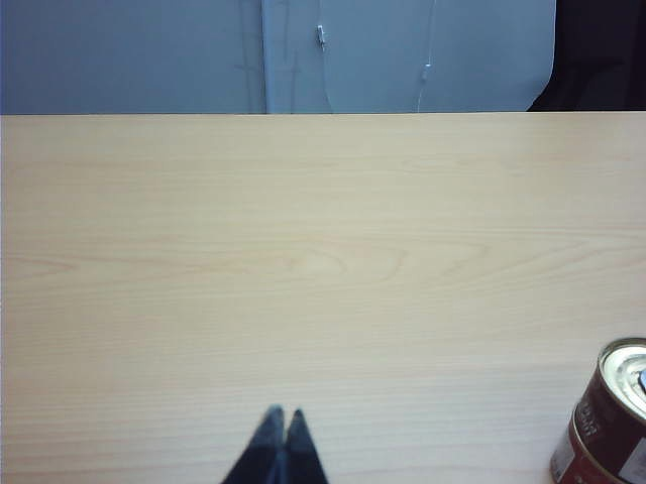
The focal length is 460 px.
1. offset fingertips→the can at (602, 448), gripper frame, all three axes
122 millimetres to the right, then 89 millimetres down, then 63 millimetres forward
